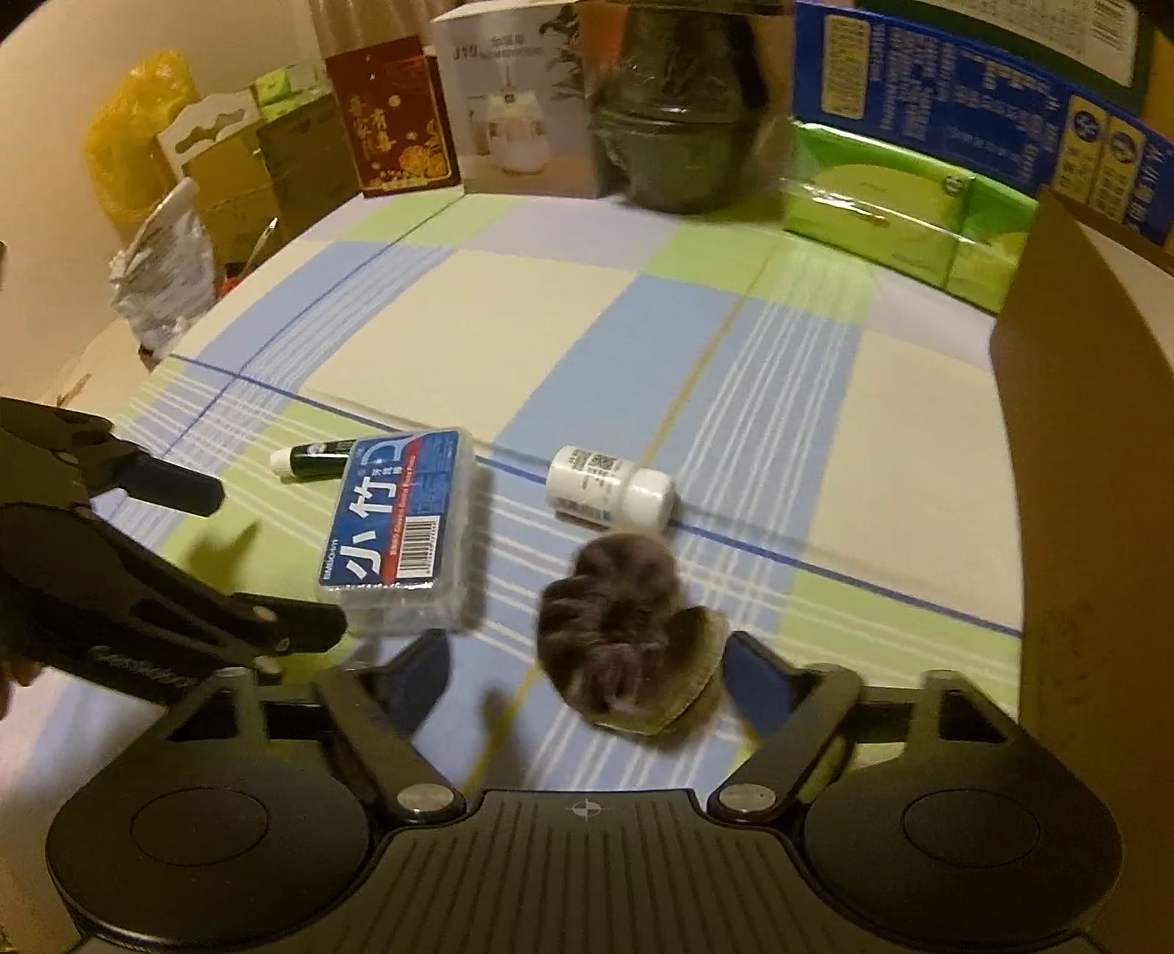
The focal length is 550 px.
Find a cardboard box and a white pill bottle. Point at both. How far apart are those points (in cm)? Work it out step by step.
Cardboard box: at (511, 57), depth ≈ 32.1 cm
White pill bottle: at (609, 492), depth ≈ 21.0 cm
Offset across the image ≈ 35.4 cm
Depth offset = 32.1 - 21.0 = 11.1 cm
Distance = √(offset across the image² + depth offset²) = √(35.4² + 11.1²) = 37.1 cm
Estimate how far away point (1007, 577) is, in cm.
18.8
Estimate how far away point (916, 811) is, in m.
0.049
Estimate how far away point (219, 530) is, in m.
0.241
